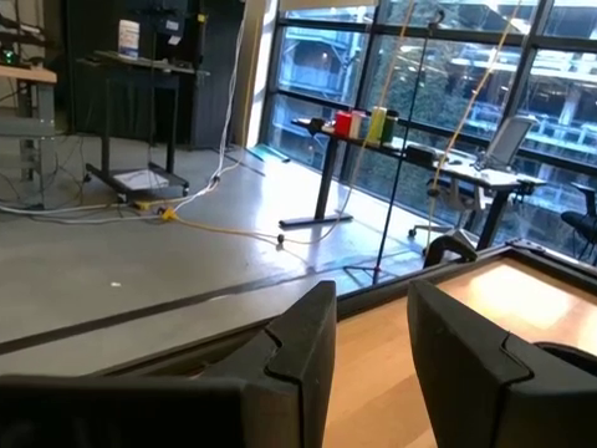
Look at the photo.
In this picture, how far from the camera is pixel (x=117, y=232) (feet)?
8.0 feet
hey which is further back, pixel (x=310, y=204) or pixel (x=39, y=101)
pixel (x=310, y=204)
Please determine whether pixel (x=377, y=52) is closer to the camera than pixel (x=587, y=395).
no
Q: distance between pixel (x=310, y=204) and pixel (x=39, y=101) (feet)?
6.8 feet
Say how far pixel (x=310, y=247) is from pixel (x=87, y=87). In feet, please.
8.1 feet
